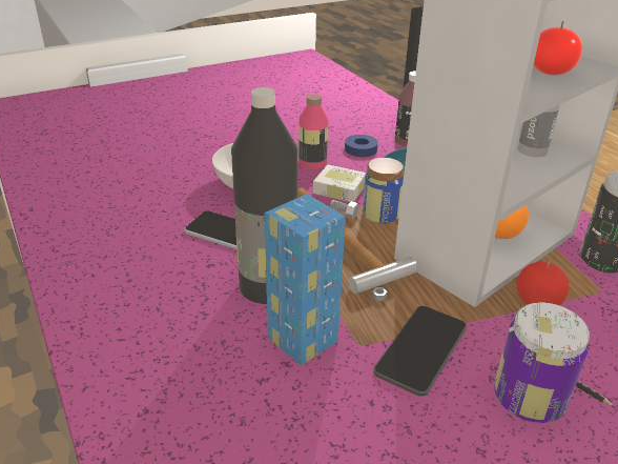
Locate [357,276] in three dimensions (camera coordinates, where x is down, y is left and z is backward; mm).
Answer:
(66, -73, -930)

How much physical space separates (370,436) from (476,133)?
15.74 inches

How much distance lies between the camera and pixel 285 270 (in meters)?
0.754

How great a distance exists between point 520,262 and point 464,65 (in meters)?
0.364

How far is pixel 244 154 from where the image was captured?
0.789 meters

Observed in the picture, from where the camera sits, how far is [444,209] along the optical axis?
89.1cm

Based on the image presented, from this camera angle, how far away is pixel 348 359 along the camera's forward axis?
826 mm

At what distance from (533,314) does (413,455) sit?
21.3 cm

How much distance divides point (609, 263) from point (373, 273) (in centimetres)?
37.6

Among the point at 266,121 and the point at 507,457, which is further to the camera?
the point at 266,121

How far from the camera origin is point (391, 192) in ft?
3.464

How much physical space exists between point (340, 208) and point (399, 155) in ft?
0.685

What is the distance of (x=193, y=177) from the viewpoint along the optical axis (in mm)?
1225

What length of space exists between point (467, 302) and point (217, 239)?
1.363ft

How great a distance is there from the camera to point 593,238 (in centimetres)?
97.7

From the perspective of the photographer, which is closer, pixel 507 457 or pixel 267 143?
pixel 507 457

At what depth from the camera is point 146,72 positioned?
65.37 inches

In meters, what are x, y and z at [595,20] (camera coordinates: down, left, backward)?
(-0.309, -0.419, -0.905)

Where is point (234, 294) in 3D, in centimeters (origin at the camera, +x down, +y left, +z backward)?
(9.3, 11.1, -93.3)

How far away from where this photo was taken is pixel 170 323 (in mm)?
877
